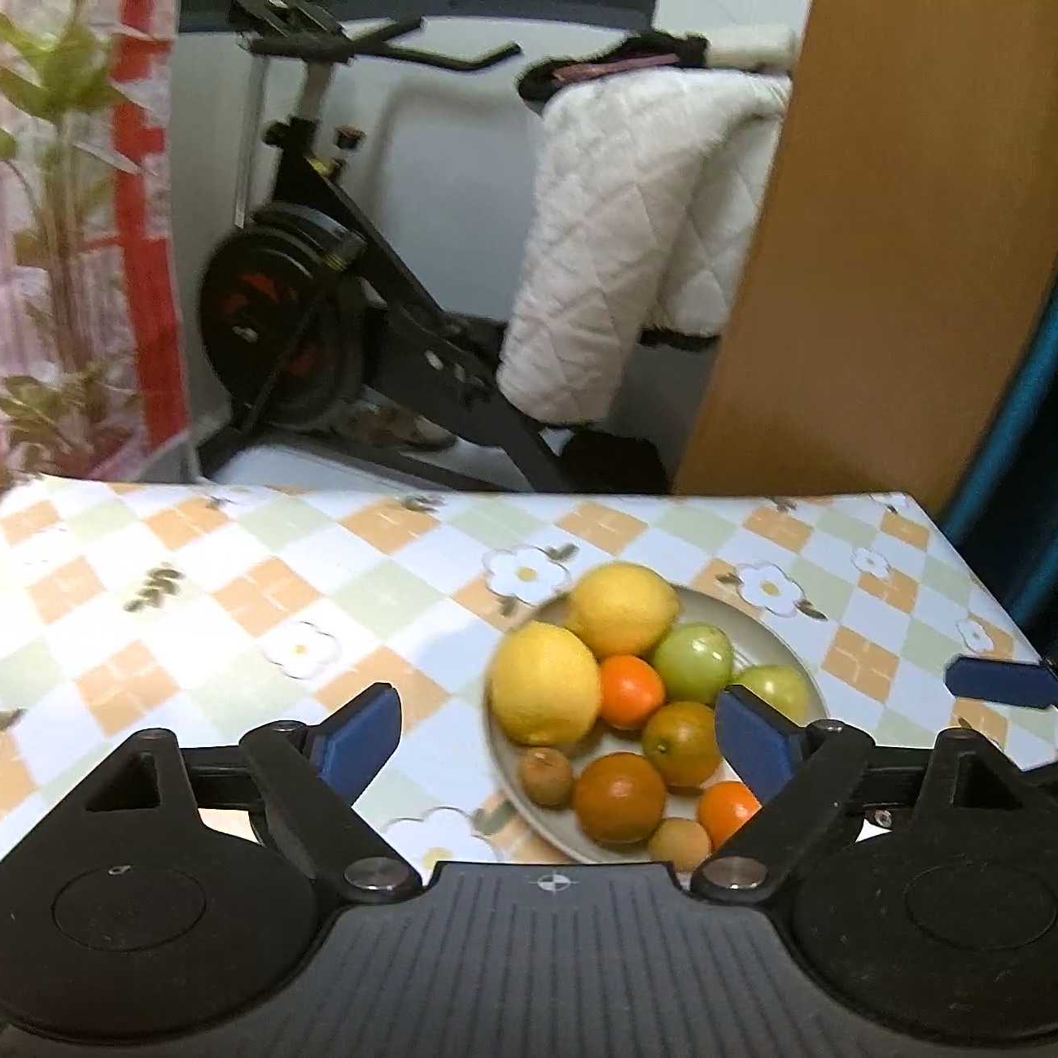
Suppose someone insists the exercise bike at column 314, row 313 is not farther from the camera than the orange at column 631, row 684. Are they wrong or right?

wrong

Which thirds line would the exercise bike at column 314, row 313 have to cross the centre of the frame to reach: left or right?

right

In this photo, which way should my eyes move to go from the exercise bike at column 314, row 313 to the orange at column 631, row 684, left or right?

right

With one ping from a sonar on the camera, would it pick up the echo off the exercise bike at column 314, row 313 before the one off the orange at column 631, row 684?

no

